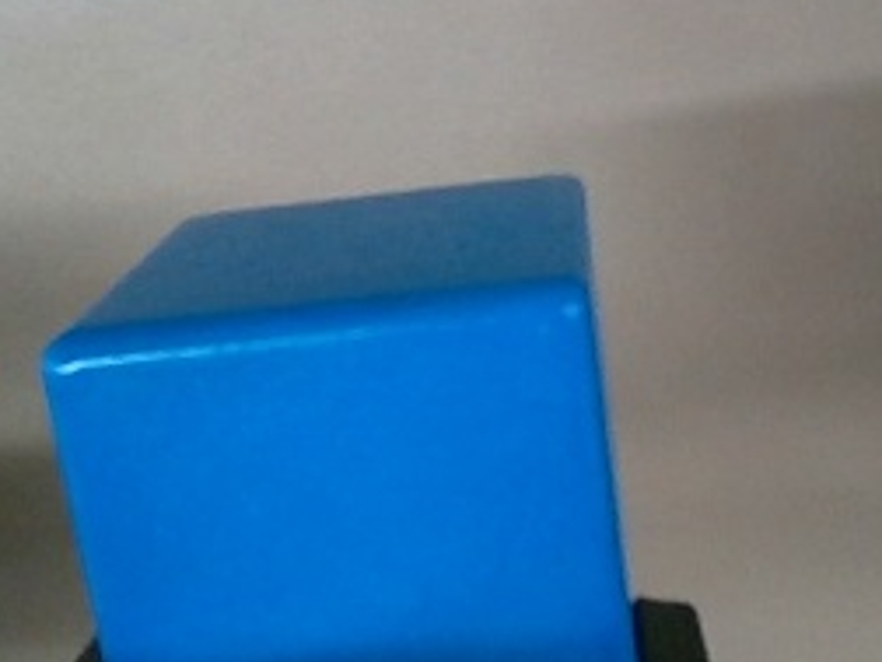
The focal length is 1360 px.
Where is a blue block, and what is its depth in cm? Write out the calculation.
Location: (334, 443)
Opposite edges: (76, 529), (611, 468)
Span in pixels = √((611 - 76)² + (529 - 468)²) = 538 px
True span ≈ 5.1 cm
Distance from the camera = focal length · true span / span in pixels = 1360 · 5.1 / 538 = 12.9 cm
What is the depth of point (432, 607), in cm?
12.9
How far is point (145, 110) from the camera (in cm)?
33.1
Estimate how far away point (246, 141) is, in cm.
32.9
